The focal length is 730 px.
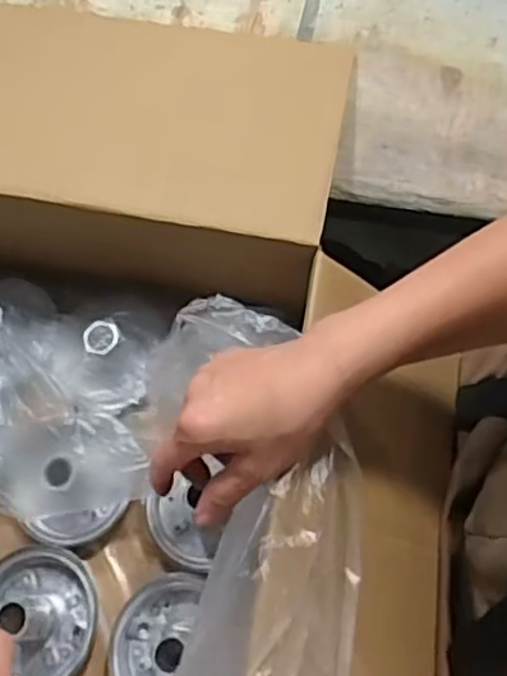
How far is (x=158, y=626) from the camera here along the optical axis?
22.32 inches

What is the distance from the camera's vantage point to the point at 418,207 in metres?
0.56

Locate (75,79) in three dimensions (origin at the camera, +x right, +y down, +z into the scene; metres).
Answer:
(-0.173, -0.251, 0.683)

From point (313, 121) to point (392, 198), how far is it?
0.17 meters

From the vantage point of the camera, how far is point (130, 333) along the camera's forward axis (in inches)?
23.18

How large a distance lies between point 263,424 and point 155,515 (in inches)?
7.62

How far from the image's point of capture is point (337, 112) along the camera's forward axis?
2.216ft

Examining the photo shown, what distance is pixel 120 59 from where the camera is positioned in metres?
0.66

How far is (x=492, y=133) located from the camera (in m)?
0.57

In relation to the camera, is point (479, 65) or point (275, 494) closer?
point (275, 494)

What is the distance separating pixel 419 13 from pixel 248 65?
16.3 centimetres

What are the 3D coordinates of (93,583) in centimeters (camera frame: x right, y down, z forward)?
(-11.9, 18.0, 58.6)

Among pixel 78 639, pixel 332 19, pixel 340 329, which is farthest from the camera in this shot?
pixel 332 19

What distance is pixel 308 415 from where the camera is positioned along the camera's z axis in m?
0.42

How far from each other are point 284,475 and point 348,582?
3.17 inches

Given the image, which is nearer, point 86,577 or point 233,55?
point 86,577

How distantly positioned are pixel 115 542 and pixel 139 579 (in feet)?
0.11

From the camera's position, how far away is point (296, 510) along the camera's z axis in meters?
0.44

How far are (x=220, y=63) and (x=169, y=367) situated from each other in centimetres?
30.9

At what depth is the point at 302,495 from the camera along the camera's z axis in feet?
1.44

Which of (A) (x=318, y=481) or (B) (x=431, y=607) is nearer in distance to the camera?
(A) (x=318, y=481)

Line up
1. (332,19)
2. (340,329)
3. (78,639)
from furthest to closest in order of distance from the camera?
(332,19) > (78,639) > (340,329)

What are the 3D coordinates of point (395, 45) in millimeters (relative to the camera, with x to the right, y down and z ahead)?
(125, -257, 606)
